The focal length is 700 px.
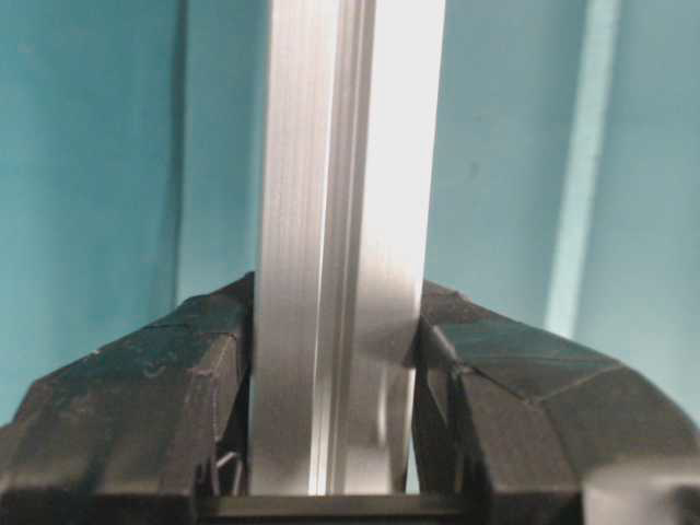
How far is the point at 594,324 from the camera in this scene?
326 mm

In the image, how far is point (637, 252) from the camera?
31.9cm

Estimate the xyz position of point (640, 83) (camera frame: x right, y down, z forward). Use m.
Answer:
(0.134, -0.077, 0.306)

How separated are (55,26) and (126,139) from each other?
5.8 cm

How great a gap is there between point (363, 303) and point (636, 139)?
0.792ft

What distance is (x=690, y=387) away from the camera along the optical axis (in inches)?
12.84

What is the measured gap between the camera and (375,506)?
6.9cm

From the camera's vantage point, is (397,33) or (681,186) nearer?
(397,33)

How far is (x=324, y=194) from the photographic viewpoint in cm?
11.6

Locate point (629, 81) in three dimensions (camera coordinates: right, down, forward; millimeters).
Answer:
(129, -78, 306)

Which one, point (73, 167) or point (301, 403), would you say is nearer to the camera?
point (301, 403)

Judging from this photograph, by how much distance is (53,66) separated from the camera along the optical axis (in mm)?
315

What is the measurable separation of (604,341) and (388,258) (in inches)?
9.61

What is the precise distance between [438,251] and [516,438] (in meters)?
0.26

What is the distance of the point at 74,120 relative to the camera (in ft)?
1.05

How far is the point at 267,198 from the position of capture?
4.51 inches

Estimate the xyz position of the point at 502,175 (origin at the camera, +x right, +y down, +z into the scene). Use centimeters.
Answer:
(7.5, -3.8, 31.8)

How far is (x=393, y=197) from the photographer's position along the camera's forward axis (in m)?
0.12

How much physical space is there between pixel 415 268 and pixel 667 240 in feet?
0.80

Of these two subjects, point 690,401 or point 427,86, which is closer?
point 427,86

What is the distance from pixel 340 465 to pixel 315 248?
3.8 centimetres
